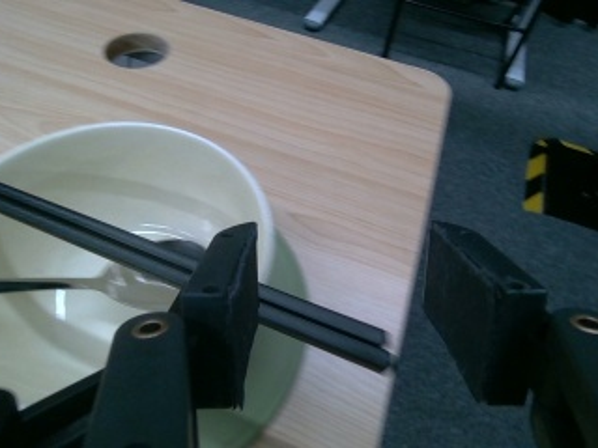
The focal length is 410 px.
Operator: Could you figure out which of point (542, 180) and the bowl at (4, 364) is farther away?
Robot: Point (542, 180)
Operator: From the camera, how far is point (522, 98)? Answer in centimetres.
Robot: 144.5 cm
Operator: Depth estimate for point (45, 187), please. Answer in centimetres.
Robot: 17.7 cm
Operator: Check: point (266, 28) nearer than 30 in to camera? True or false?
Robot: True
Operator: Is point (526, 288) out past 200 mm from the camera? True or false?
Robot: False
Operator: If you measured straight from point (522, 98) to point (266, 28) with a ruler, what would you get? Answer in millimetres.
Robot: 1396 mm
